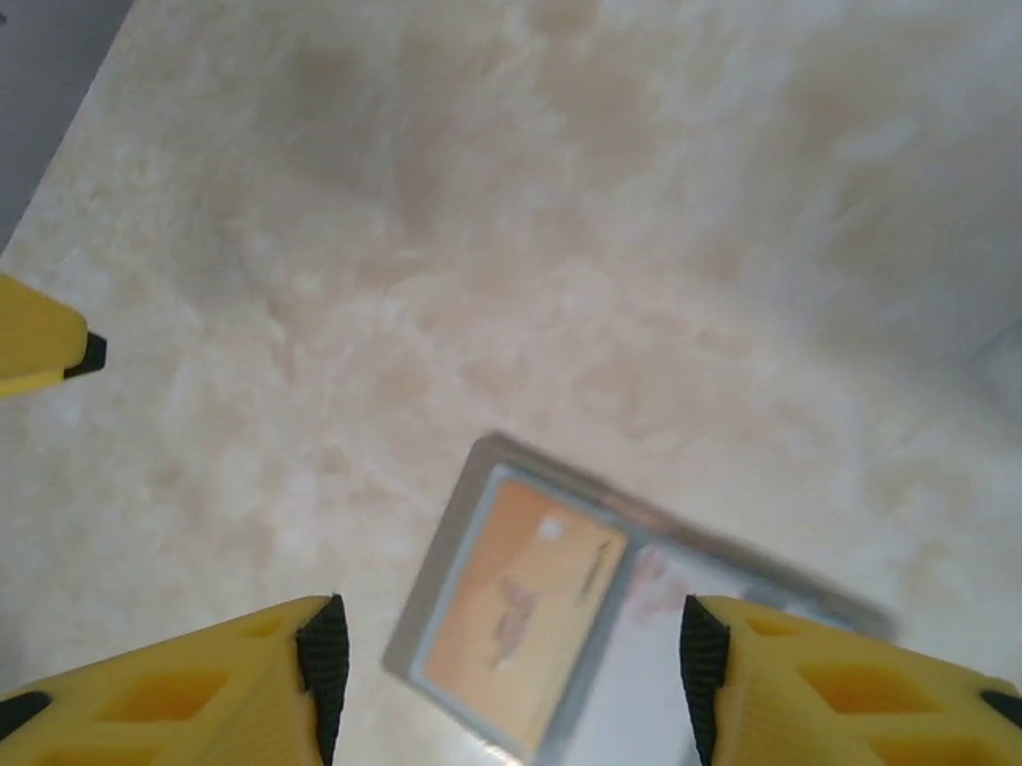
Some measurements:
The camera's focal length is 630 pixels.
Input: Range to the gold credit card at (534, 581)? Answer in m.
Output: About 0.235 m
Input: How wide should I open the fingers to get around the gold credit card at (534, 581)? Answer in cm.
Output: About 5.5 cm
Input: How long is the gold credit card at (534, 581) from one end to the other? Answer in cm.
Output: About 8.7 cm
